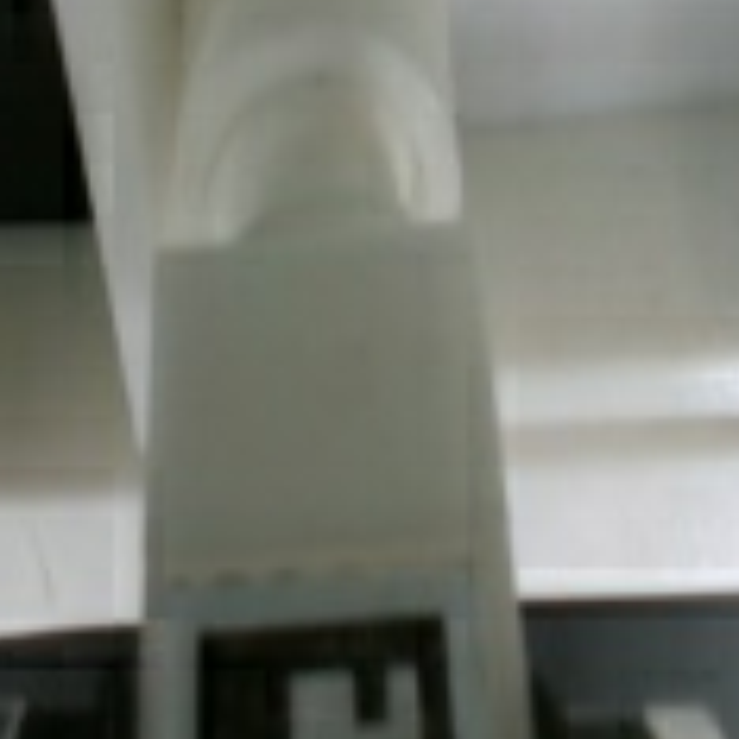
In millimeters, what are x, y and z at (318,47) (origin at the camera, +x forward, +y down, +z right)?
(90, -16, -5)

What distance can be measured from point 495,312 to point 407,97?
5.0cm

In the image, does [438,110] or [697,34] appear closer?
[438,110]

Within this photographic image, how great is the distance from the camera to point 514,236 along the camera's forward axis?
14.3cm

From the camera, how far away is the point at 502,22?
0.14 metres

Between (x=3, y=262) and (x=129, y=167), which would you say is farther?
(x=3, y=262)

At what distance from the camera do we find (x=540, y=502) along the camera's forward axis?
145 millimetres

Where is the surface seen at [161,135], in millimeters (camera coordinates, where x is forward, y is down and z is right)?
(108, -14, -23)

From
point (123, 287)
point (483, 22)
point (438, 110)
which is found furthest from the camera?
point (483, 22)

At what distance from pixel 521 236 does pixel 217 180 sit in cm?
6.2

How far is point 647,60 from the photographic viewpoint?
14.5 cm

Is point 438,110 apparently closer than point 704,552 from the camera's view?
Yes

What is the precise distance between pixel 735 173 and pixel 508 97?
32mm

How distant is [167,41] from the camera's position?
0.12m

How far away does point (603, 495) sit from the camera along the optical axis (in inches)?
5.71

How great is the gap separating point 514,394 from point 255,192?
5.6 centimetres

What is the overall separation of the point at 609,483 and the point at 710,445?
13 millimetres

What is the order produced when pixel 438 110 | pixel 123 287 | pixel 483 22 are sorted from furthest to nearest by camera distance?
1. pixel 483 22
2. pixel 123 287
3. pixel 438 110

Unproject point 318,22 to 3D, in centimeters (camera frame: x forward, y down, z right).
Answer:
(8.9, -1.8, -0.5)

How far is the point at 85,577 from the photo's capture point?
0.477 ft

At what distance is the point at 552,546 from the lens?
150mm

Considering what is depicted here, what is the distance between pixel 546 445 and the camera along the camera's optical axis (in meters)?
0.14
